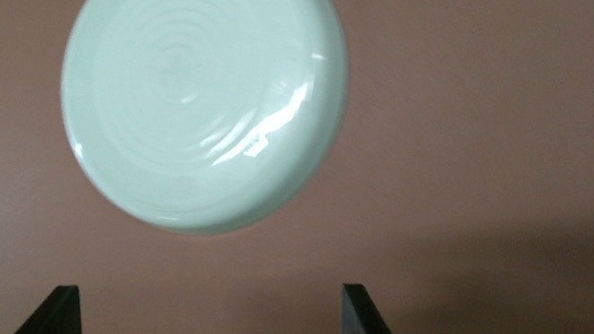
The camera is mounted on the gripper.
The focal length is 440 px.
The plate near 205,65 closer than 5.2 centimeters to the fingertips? No.
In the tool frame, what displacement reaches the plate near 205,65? Left: 0.6 centimeters, up: 8.8 centimeters and forward: 6.9 centimeters.
